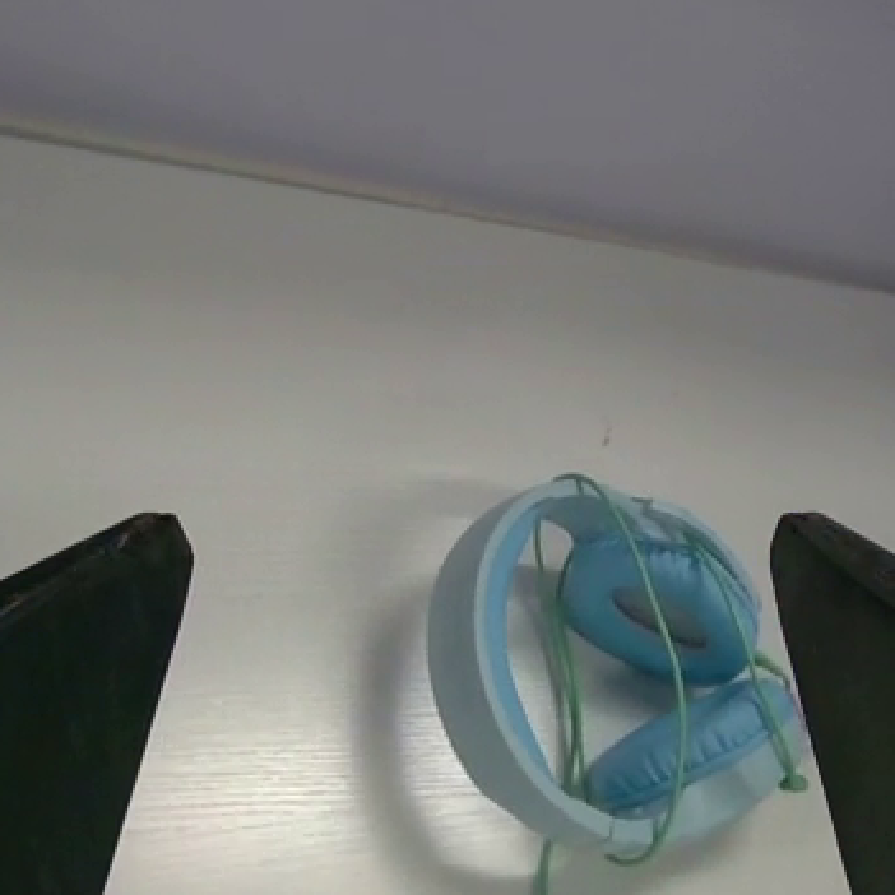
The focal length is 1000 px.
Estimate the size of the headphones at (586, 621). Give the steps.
Real size ≈ 17.5 cm
Edge pixels: (539, 487), (665, 843)
Apparent size = √((665 − 539)² + (843 − 487)²) = 378 px
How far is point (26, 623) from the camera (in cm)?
10.3
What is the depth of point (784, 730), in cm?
48.2
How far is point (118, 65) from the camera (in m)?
0.61
